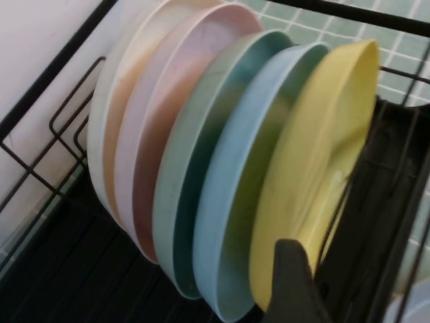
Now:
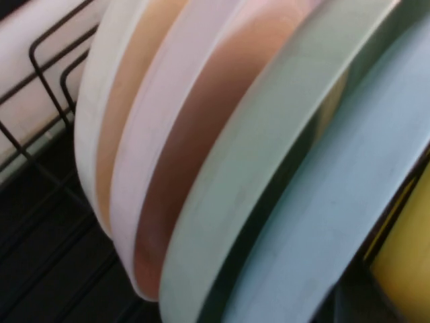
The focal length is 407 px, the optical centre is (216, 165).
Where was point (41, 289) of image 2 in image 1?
[91, 286]
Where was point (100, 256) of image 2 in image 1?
[128, 254]
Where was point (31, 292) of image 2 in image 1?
[85, 289]
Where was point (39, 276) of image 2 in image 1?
[88, 277]
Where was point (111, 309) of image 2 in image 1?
[143, 289]
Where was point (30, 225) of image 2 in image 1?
[74, 244]
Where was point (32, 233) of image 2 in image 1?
[76, 249]
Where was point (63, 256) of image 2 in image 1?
[102, 260]
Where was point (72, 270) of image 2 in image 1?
[110, 268]
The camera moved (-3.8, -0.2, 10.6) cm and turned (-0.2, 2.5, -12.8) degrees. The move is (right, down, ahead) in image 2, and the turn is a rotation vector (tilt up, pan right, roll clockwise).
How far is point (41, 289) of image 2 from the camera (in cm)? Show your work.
Same point in image 1: (91, 286)
Lens distortion: small
Without the rotation = (91, 286) rotated by (0.2, -2.5, 12.8) degrees = (47, 253)
Shift in y = 253 − 289 = -36 px
Pixels from centre = 253 − 165 = 88 px
Depth = (focal length × move down − pixels from centre × move ahead) / shift = (407 × (-0.2) − 88 × 10.6) / (-36) = (-81.4 − 932.8) / (-36) = -1014.2 / (-36) = 28.2 cm
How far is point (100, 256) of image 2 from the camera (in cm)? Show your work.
Same point in image 1: (128, 254)
Lens distortion: small
Without the rotation = (128, 254) rotated by (0.2, -2.5, 12.8) degrees = (92, 230)
Shift in y = 230 − 256 = -26 px
Pixels from centre = 230 − 165 = 65 px
Depth = (focal length × move down − pixels from centre × move ahead) / shift = (407 × (-0.2) − 65 × 10.6) / (-26) = (-81.4 − 689) / (-26) = -770.4 / (-26) = 29.6 cm
